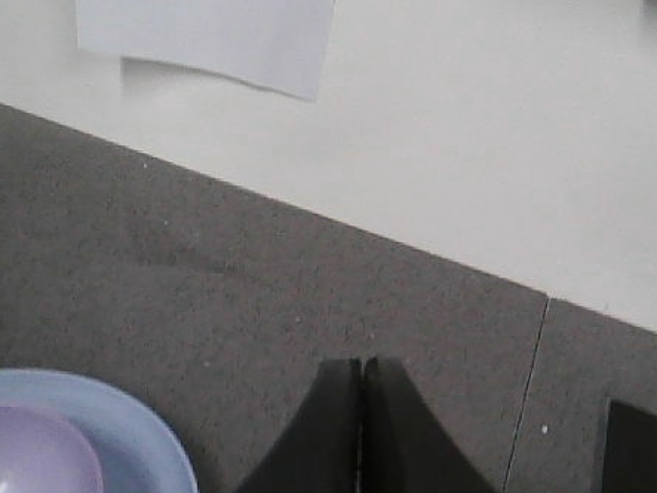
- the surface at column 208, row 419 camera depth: 48.8 centimeters
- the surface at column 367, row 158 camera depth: 63.7 centimeters
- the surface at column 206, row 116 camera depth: 67.1 centimeters
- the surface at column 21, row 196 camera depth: 66.0 centimeters
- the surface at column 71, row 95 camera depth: 71.4 centimeters
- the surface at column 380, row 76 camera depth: 59.4 centimeters
